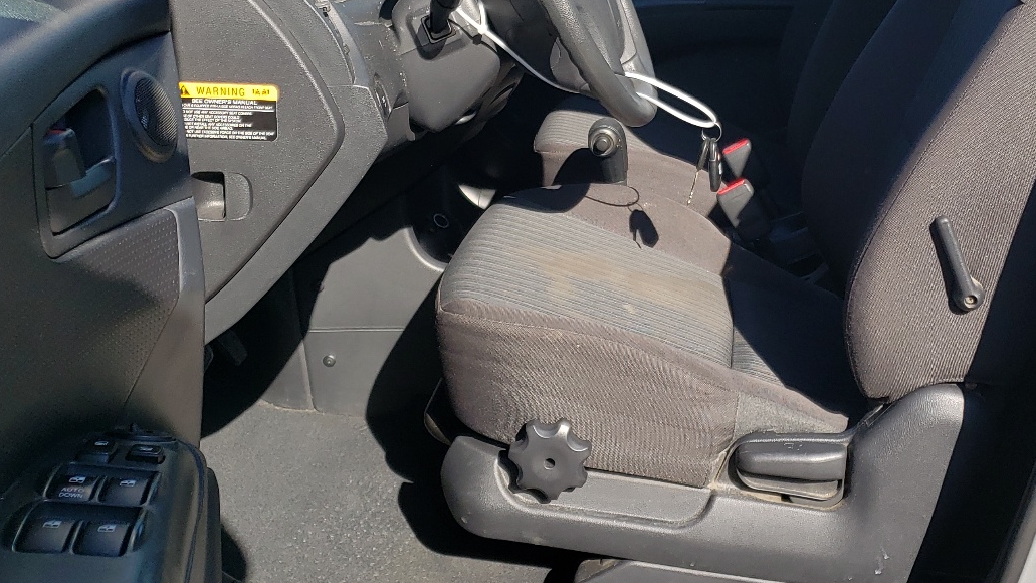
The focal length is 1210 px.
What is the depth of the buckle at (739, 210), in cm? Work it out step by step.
Endpoints: (728, 181), (757, 240)
Real span ~ 9.2 cm
Span in the image = sqrt((757 - 728)**2 + (240 - 181)**2) = 66 px
Distance = focal length * real span / span in the image = 1210 * 9.2 / 66 = 168.7 cm
